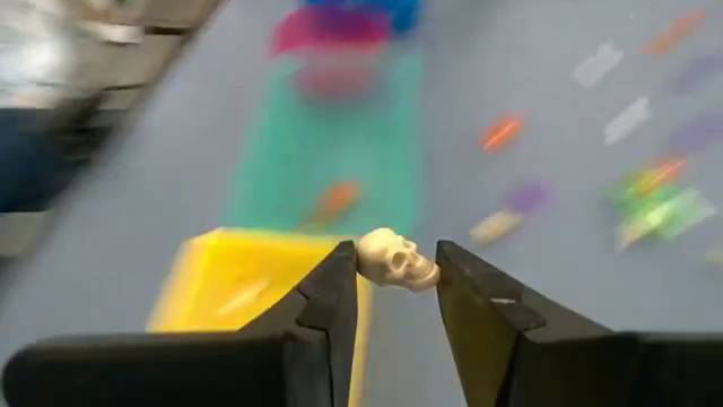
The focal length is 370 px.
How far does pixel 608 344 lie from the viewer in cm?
4.1

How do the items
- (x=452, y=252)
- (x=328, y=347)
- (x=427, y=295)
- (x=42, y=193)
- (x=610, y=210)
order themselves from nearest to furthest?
(x=328, y=347) < (x=452, y=252) < (x=427, y=295) < (x=610, y=210) < (x=42, y=193)

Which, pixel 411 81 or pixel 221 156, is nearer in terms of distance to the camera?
pixel 221 156

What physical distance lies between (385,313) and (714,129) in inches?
13.30

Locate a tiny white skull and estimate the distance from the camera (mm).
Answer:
(394,262), 102 mm

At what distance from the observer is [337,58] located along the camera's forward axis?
0.428 metres

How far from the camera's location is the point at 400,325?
26.1cm

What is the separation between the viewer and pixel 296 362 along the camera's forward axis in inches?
1.53

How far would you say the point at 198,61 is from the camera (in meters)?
0.454

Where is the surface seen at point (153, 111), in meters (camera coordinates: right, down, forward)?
(-0.232, -0.103, 0.411)

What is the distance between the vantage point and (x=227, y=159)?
0.361 m

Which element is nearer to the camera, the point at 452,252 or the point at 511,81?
the point at 452,252

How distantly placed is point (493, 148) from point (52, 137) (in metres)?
0.413

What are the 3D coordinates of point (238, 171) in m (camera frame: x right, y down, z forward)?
(-0.115, -0.030, 0.351)

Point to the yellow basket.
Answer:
(244, 282)

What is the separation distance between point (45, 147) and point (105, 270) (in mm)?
147

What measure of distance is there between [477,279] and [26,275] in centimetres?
38.8

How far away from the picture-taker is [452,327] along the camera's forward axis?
0.091m

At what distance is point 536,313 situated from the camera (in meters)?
0.065
